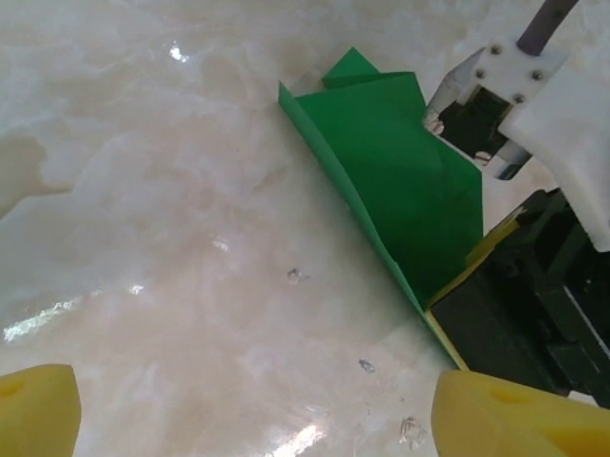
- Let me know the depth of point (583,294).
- 17.2 centimeters
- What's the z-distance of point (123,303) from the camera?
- 19.0 centimeters
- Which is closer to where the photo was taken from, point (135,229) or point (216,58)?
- Point (135,229)
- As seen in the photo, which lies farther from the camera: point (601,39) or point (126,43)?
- Point (601,39)
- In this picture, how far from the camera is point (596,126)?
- 18.0 centimeters
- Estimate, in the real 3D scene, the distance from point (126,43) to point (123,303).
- 10.8 centimeters
